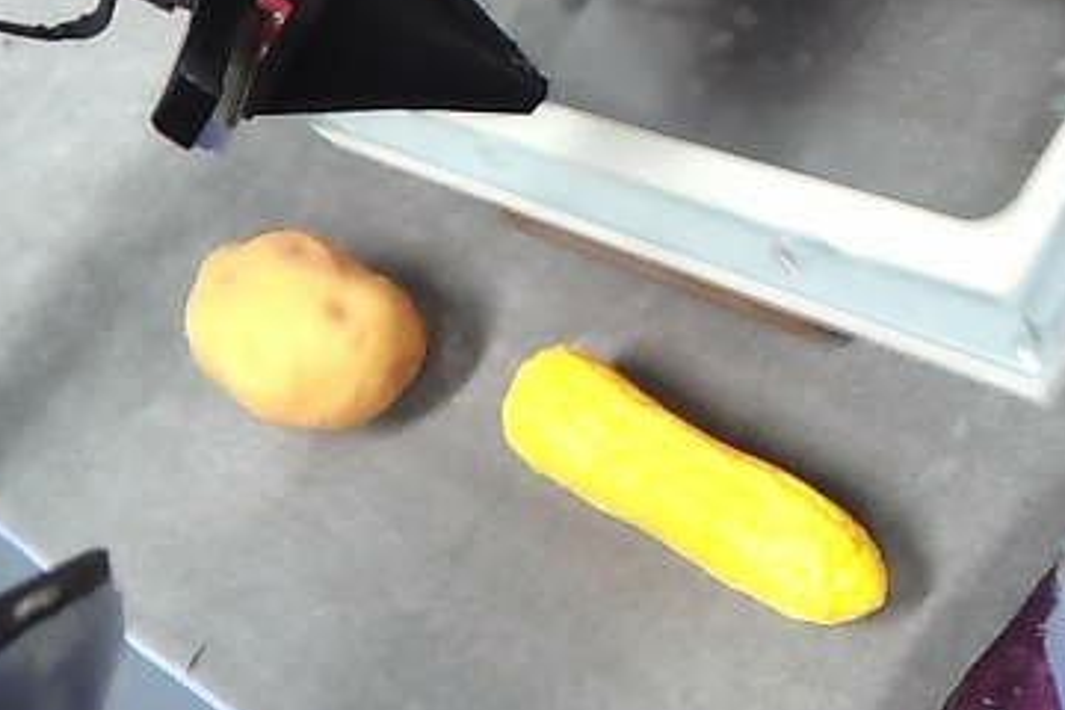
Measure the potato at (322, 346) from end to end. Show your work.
Real size ≈ 8.4 cm
Edges: (202, 268), (398, 395)
Size in pixels = √((398 - 202)² + (395 - 268)²) = 234 px
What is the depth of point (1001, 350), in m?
0.343
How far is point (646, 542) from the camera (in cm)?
40.3
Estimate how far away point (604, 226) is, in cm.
42.3
